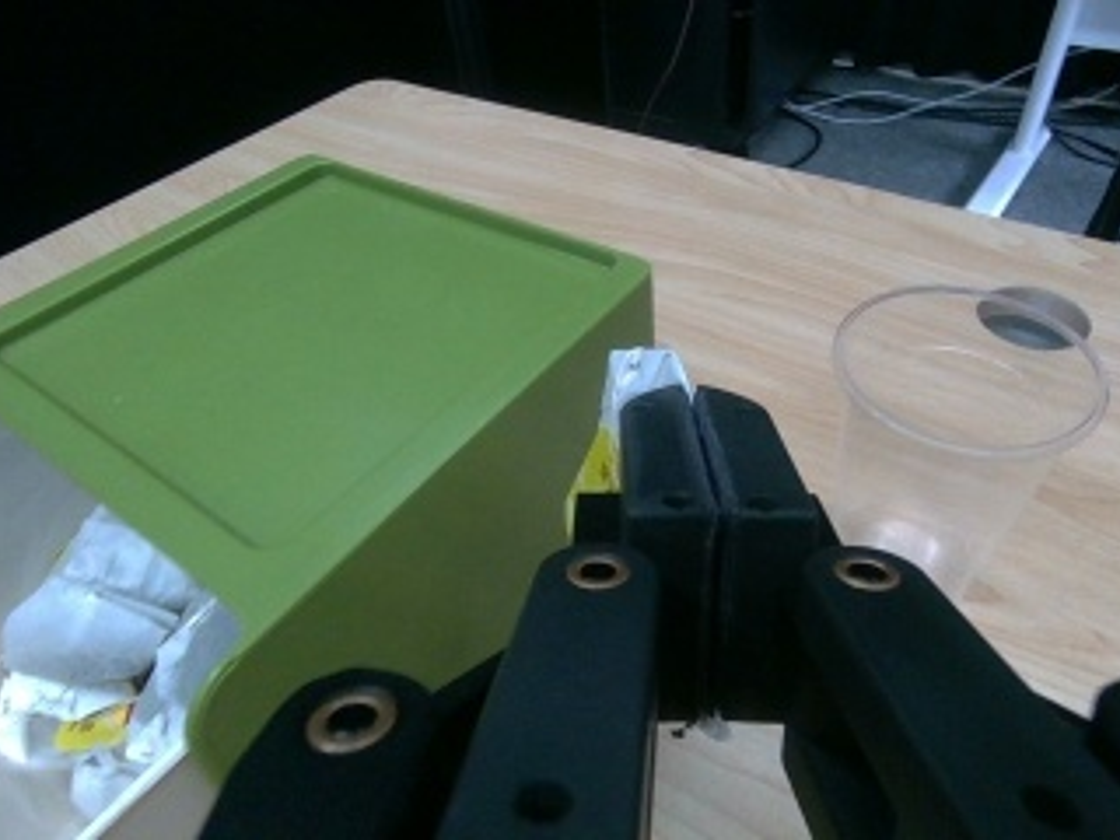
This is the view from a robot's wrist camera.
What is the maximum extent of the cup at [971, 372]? 3.5 in
